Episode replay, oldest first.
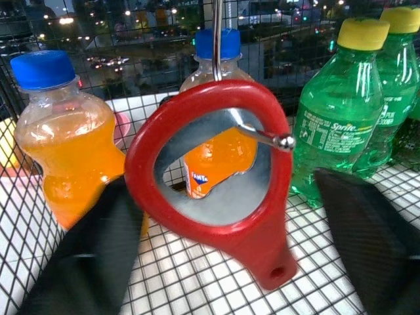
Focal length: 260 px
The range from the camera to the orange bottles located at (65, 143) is 15.4 cm.
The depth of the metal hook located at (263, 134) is 7.3 cm.
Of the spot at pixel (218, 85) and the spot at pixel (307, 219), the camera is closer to the spot at pixel (218, 85).
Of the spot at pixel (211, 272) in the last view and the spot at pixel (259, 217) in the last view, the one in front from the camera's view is the spot at pixel (259, 217) in the last view.
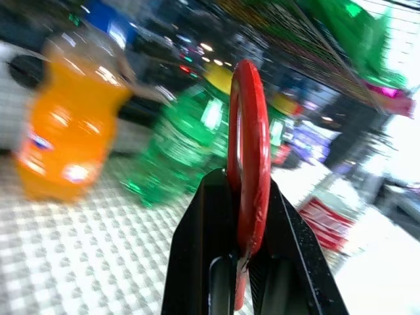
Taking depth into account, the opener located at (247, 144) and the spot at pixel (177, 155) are 20.0 cm apart.
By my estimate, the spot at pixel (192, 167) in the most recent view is 25.9 cm from the camera.
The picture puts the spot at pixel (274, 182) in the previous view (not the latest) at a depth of 8.0 cm.
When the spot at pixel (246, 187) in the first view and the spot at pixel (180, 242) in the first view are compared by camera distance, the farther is the spot at pixel (180, 242) in the first view.
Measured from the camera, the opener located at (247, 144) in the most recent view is 5.7 cm away.
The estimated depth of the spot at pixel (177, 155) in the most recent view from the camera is 25.3 cm.
